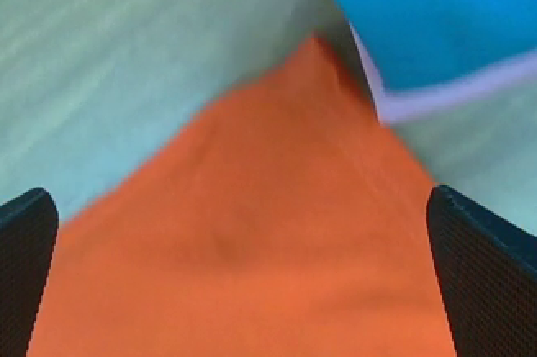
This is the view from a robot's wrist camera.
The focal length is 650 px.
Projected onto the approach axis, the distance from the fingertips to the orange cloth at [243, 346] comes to 0.6 centimeters.
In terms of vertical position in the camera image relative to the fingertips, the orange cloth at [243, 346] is further down.
